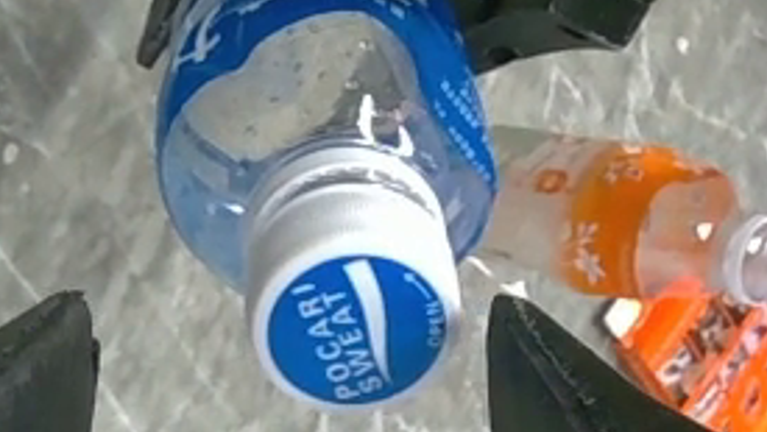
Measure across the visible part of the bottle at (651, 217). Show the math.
Real span ≈ 5.5 cm
Edge pixels: (641, 296), (661, 149)
Span in pixels = √((661 − 641)² + (296 − 149)²) = 148 px
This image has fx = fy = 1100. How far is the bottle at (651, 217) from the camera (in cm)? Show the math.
Distance from the camera = focal length × real span ÷ span in pixels = 1100 × 5.5 ÷ 148 = 40.9 cm
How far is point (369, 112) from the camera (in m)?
0.181
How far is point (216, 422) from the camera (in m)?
0.509
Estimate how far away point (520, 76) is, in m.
0.573
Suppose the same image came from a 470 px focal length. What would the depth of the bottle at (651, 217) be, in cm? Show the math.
Distance from the camera = focal length × real span ÷ span in pixels = 470 × 5.5 ÷ 148 = 17.5 cm
